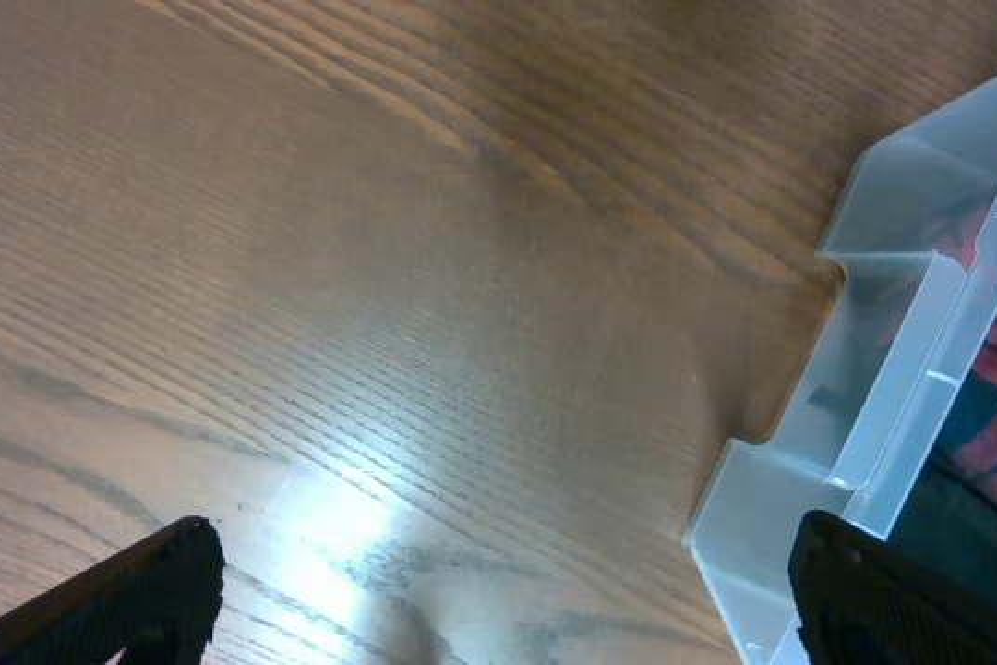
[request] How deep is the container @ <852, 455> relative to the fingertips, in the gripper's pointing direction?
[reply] 8.9 centimetres
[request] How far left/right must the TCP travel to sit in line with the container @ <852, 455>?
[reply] 11.9 centimetres right
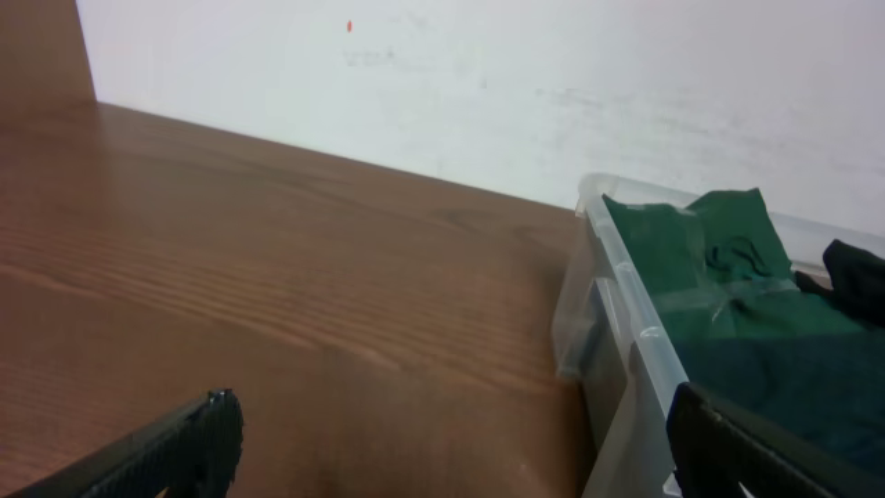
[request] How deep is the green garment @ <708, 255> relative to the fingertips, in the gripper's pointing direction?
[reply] 19.2 centimetres
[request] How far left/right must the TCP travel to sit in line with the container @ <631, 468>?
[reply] 8.7 centimetres right
